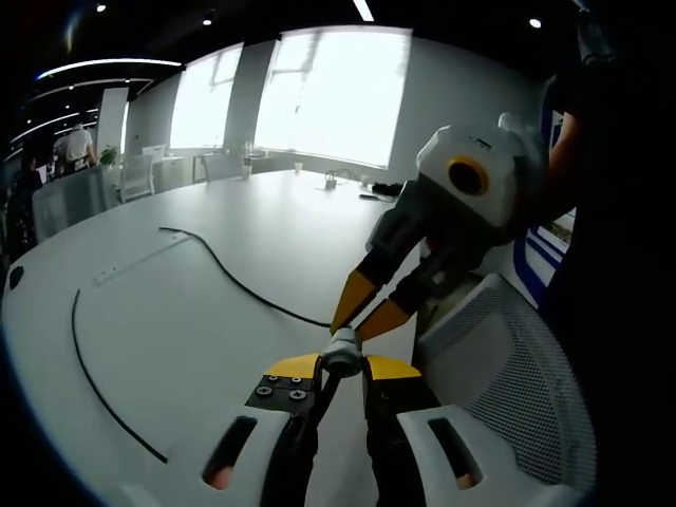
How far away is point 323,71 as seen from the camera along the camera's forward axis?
213.7 cm

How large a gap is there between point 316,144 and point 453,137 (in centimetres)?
284.1

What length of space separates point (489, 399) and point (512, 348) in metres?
0.063

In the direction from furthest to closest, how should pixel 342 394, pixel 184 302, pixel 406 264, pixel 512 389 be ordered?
1. pixel 406 264
2. pixel 184 302
3. pixel 342 394
4. pixel 512 389

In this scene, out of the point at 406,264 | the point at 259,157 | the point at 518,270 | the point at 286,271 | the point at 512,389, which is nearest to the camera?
the point at 512,389

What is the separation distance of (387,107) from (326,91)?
79.9cm

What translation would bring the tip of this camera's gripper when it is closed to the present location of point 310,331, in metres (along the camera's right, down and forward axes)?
(-0.051, 0.053, 0.206)

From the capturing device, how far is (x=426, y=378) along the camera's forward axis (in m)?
0.276

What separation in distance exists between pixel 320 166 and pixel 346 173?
1.270ft

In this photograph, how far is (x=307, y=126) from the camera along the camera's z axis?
8.236 ft

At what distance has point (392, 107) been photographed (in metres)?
2.097

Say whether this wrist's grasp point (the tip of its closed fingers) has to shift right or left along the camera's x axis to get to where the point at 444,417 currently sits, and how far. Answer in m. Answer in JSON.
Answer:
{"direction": "right", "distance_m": 0.030}

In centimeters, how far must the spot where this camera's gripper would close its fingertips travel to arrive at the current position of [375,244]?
8.7

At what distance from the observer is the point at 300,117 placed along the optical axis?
98.09 inches

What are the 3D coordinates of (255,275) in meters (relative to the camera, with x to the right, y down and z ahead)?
(-0.171, 0.036, 0.419)

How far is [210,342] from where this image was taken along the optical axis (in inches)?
10.00

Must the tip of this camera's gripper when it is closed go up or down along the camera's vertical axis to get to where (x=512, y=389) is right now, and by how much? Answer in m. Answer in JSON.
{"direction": "down", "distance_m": 0.078}

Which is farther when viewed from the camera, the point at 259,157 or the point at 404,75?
the point at 259,157

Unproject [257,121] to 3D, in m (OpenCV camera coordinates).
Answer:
(-1.216, -1.937, 2.642)

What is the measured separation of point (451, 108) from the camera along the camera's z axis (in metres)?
1.803

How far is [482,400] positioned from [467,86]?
108.63 inches

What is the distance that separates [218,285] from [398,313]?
1.123 feet

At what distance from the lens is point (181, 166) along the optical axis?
2632 millimetres

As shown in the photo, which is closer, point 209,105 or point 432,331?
point 432,331

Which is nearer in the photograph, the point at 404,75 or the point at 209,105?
the point at 404,75

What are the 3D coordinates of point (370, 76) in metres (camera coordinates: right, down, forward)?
(0.335, -2.127, 2.006)

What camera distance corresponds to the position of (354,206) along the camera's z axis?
106.1 cm
